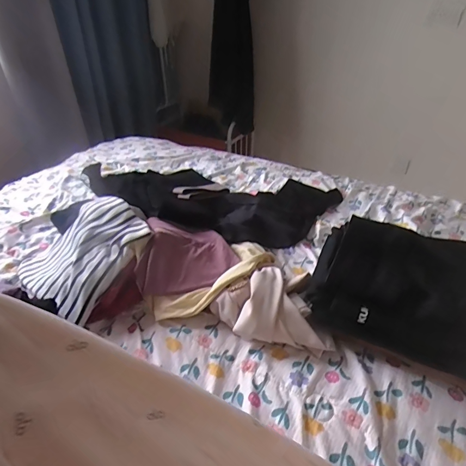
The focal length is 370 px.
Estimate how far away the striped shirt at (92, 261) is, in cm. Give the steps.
Endpoints: (135, 208), (57, 315)
Physical span ≈ 28.9 cm
Span in pixels = √((135 - 57)² + (315 - 208)²) = 132 px
Distance from the camera = focal length · physical span / span in pixels = 370 · 28.9 / 132 = 81.0 cm
